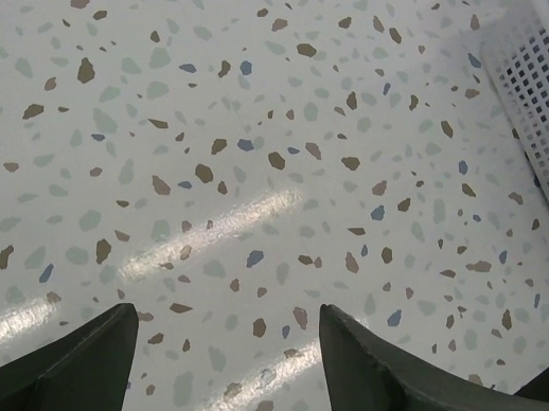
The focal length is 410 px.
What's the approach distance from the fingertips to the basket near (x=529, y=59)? about 12.9 inches
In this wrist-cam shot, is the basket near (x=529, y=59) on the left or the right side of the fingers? right
